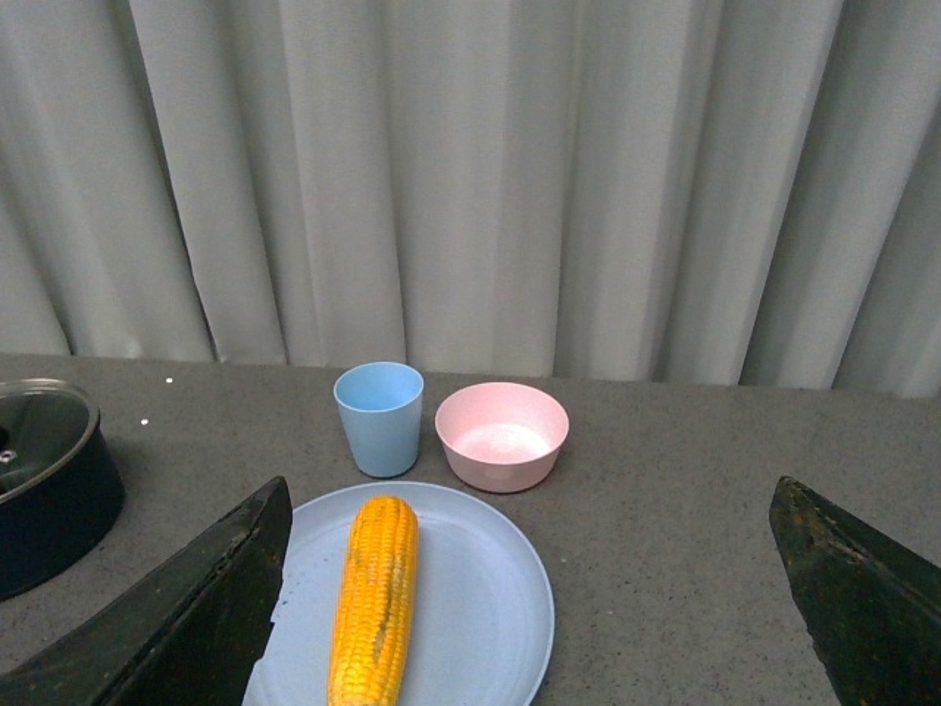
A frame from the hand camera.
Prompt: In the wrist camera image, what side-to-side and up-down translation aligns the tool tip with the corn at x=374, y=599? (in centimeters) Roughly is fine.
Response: 7 to the left; 24 down

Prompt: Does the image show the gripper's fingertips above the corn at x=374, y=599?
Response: yes

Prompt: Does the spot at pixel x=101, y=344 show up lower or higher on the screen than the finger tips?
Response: higher

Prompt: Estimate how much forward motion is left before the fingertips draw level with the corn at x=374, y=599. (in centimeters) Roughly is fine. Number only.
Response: 16

